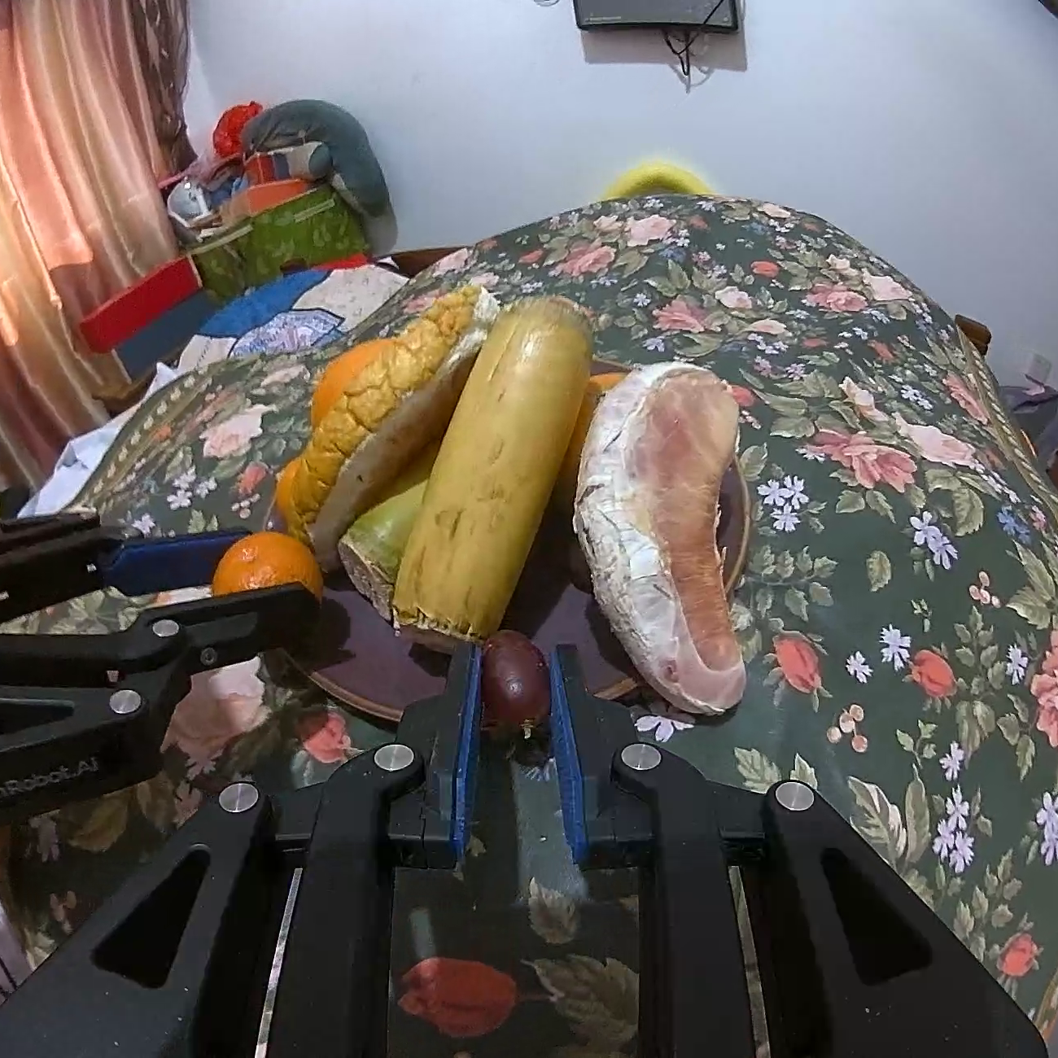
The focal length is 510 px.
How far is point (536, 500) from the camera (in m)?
0.14
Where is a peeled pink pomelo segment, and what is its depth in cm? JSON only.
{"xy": [661, 442], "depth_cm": 13.1}
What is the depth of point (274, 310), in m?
0.85
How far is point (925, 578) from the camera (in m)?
0.15
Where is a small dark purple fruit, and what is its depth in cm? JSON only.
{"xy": [516, 684], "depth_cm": 11.0}
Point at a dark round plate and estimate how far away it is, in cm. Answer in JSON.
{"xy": [362, 662], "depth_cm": 15.5}
